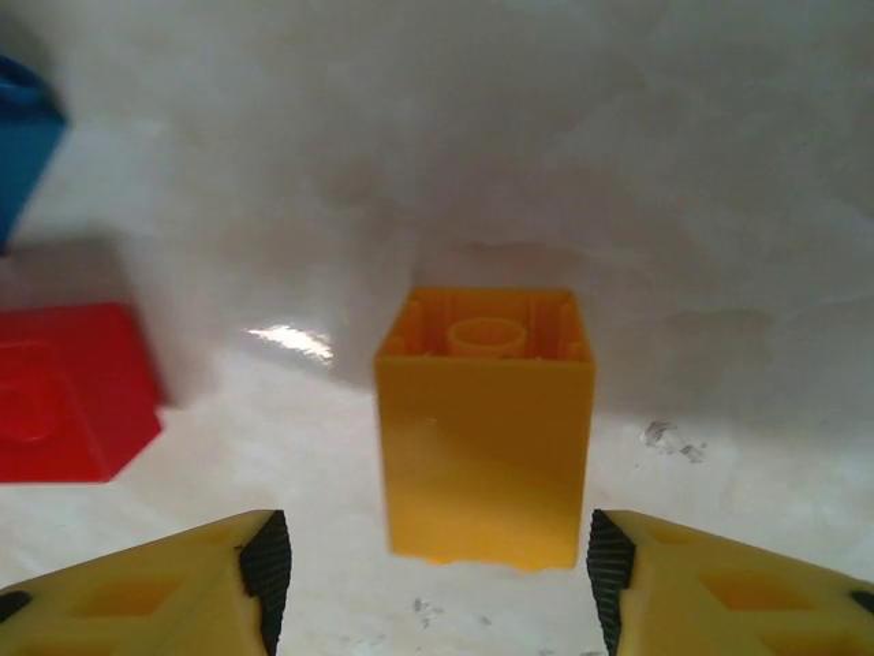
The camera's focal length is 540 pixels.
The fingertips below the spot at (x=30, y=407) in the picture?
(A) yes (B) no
(A)
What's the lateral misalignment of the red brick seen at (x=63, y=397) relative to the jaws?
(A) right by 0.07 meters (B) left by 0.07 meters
(B)
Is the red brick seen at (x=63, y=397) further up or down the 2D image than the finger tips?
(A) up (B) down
(A)
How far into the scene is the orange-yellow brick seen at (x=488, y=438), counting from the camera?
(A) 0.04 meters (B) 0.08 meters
(B)
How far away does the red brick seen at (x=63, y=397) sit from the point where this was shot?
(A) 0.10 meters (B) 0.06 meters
(A)
